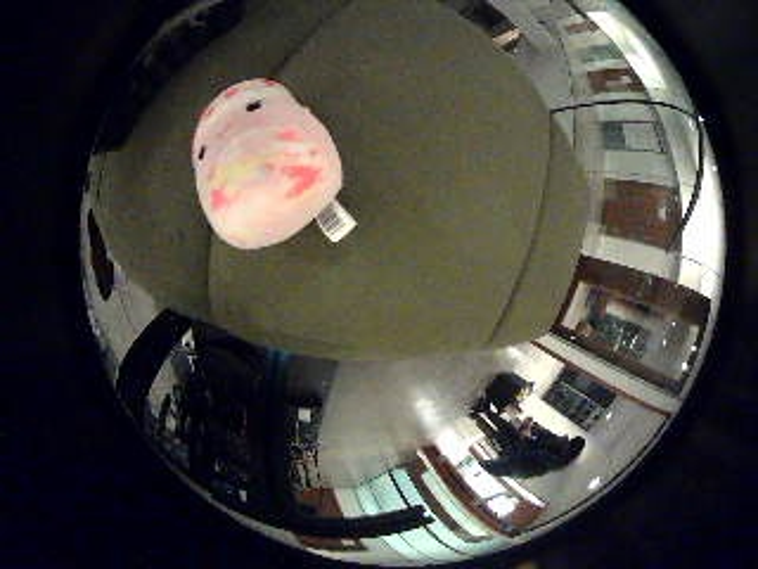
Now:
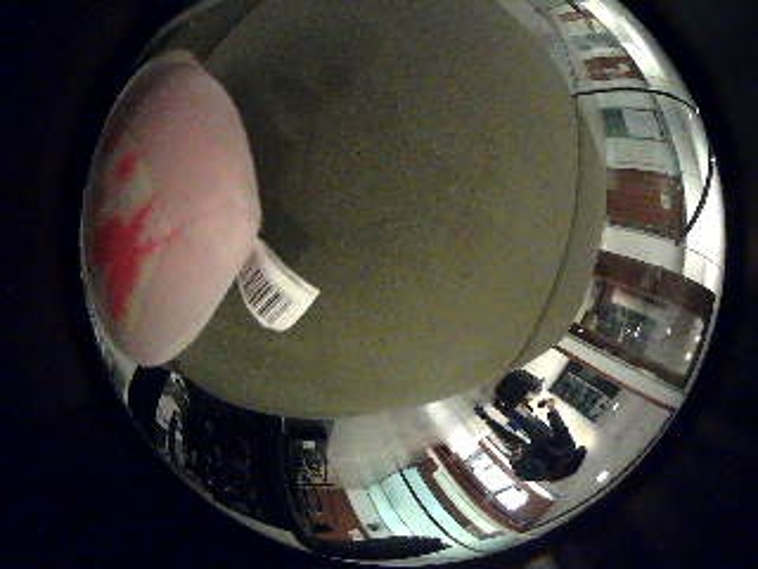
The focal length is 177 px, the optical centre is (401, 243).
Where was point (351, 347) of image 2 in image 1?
[363, 275]
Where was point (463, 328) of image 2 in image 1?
[438, 278]
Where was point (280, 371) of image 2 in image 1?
[312, 291]
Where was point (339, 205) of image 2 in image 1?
[366, 185]
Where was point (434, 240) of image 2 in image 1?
[416, 211]
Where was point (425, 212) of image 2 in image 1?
[411, 194]
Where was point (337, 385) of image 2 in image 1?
[348, 309]
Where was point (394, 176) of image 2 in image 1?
[395, 173]
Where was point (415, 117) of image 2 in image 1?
[408, 141]
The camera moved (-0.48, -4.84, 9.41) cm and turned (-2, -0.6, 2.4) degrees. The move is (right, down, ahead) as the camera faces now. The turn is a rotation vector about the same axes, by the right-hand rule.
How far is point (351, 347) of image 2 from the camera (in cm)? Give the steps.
Same point in image 1: (363, 275)
Lens distortion: too large to triangulate
Depth by eye ≈ 12.6 cm
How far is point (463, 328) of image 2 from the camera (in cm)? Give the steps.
Same point in image 1: (438, 278)
Lens distortion: too large to triangulate
Depth by eye ≈ 17.4 cm
